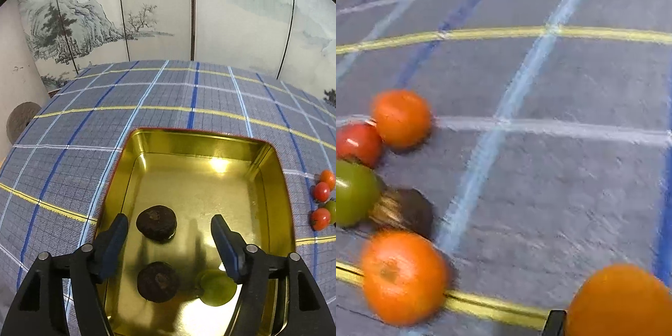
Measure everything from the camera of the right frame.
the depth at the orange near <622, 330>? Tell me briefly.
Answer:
Roughly 88 mm.
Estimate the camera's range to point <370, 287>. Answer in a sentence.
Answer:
The camera is 151 mm from point <370, 287>.
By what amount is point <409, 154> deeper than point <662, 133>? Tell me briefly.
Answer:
Looks like 41 mm.
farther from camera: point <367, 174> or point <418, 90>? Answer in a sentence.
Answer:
Point <418, 90> is the more distant one.
